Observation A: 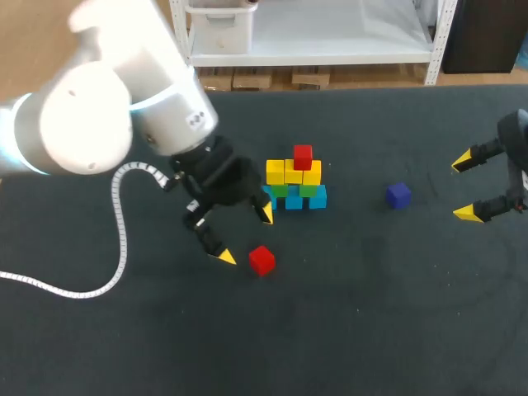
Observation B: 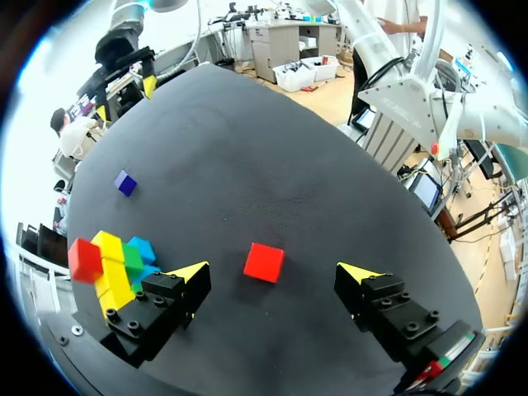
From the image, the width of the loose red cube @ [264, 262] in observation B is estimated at 3.2 centimetres.
